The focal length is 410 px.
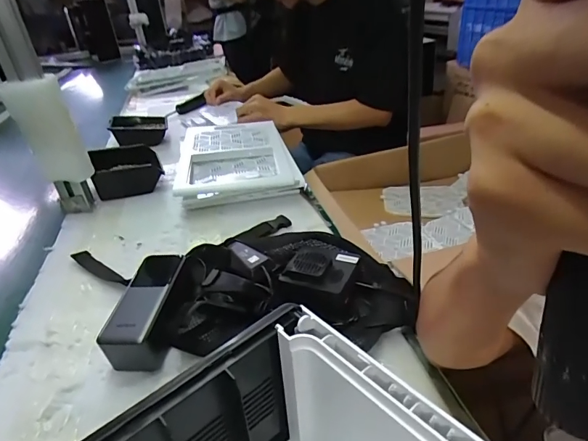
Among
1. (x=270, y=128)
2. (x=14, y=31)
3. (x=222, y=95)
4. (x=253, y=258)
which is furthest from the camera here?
(x=222, y=95)

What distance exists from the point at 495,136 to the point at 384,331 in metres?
0.351

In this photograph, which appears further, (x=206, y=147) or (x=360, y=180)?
(x=360, y=180)

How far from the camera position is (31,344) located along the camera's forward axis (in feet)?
1.497

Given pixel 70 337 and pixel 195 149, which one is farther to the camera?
pixel 195 149

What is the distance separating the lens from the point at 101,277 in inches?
22.23

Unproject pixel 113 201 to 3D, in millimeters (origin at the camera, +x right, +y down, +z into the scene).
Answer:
(-339, -36, 769)

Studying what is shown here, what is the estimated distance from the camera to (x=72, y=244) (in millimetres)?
643

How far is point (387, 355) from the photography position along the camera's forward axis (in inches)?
16.36

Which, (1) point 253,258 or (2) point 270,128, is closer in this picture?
(1) point 253,258

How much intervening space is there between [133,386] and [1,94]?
47.9cm

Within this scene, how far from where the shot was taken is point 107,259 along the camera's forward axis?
605 millimetres

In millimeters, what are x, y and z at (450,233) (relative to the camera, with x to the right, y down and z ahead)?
(299, 26, 781)

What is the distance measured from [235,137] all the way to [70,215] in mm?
388

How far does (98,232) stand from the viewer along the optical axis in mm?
673

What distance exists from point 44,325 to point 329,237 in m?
0.366

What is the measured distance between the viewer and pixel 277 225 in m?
0.647

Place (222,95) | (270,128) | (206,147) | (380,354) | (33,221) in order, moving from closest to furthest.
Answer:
(380,354) < (33,221) < (206,147) < (270,128) < (222,95)

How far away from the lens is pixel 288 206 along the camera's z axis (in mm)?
718

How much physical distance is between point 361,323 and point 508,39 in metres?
0.357

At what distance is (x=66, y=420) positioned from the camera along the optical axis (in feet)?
1.243

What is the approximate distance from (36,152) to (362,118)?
2.679 feet

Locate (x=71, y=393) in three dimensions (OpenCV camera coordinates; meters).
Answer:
(-0.219, 0.170, 0.403)
